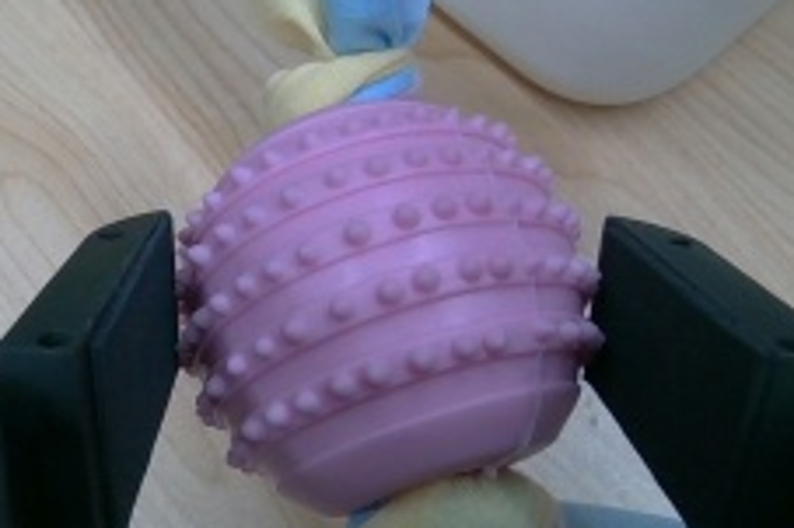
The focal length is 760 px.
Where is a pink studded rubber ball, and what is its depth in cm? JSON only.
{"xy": [390, 337], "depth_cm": 8.1}
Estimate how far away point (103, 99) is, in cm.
22.1
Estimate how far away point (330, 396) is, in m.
0.082
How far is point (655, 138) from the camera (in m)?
0.217
